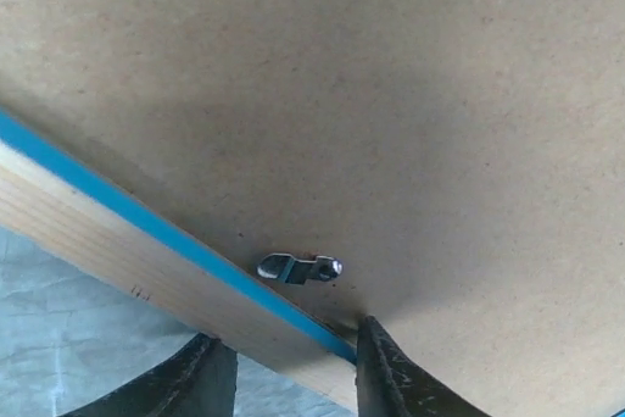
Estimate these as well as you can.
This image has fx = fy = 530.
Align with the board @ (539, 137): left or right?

right

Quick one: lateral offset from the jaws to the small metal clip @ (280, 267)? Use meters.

left by 0.004

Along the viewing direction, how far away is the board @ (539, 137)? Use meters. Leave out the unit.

0.127

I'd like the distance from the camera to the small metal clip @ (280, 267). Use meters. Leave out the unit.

0.131

